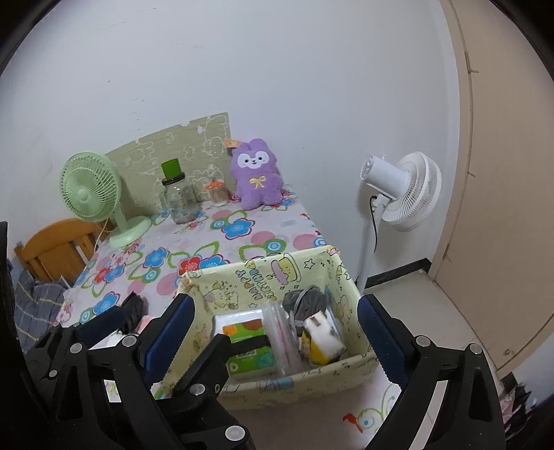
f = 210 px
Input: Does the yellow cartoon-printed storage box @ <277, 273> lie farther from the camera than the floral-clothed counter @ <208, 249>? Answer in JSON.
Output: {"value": false}
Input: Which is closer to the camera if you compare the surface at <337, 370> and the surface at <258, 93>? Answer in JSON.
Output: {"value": "surface at <337, 370>"}
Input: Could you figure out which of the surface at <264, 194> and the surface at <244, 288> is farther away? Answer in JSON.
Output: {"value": "surface at <264, 194>"}
